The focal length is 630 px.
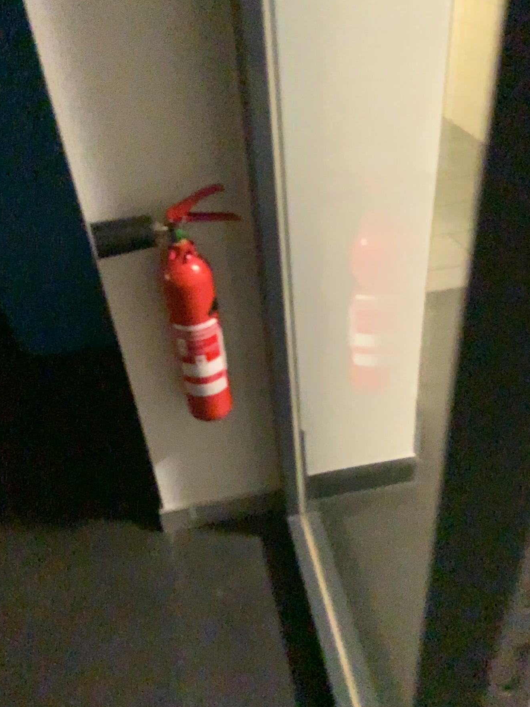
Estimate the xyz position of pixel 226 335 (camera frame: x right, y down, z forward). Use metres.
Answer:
(-0.08, -0.04, 1.38)

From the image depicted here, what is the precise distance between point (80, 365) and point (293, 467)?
115cm

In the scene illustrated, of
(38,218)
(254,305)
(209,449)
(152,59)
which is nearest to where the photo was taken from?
(152,59)

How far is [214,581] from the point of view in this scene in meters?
1.58

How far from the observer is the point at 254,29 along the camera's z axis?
93cm

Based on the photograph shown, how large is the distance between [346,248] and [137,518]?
38.0 inches

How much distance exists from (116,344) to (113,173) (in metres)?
0.45

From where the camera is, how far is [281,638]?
1450 millimetres

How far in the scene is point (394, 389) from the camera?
161 cm

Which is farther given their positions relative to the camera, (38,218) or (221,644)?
(38,218)

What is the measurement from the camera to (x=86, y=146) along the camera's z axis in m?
1.10

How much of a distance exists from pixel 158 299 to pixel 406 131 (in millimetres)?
587

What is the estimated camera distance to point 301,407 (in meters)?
1.48

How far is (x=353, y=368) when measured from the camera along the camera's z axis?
4.98 feet

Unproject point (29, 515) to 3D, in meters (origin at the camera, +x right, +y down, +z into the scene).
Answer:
(-0.67, 0.46, 1.80)

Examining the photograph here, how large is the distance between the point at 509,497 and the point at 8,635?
4.95ft

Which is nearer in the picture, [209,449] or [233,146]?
[233,146]

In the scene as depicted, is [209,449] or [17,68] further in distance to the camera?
[17,68]

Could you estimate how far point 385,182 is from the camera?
127cm

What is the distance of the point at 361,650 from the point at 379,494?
52cm

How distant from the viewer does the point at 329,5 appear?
3.43 ft

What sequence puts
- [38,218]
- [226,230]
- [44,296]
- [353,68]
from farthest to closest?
[44,296]
[38,218]
[226,230]
[353,68]

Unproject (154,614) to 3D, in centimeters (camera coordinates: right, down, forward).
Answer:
(-26, 62, 151)
